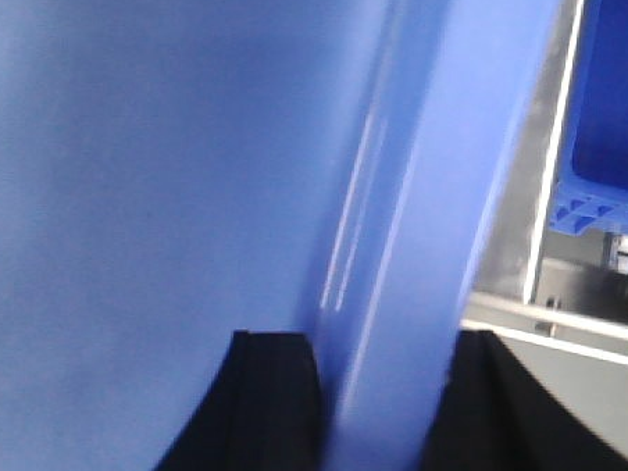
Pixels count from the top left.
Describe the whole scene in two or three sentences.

A large, smooth blue surface with a rounded, shiny edge fills much of the view, very close to the camera and blurry. Two dark gripper fingers show at the bottom, one on each side of the rounded edge. On the right are a deep blue plastic-looking object and thin pale metal strips against a grey background.

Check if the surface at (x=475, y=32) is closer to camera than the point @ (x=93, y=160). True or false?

True.

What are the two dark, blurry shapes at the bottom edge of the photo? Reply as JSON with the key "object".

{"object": "gripper fingers"}

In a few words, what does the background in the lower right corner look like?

A plain grey surface

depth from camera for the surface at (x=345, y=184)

~19.2 cm.

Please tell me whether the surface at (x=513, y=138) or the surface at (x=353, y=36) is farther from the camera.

The surface at (x=353, y=36).

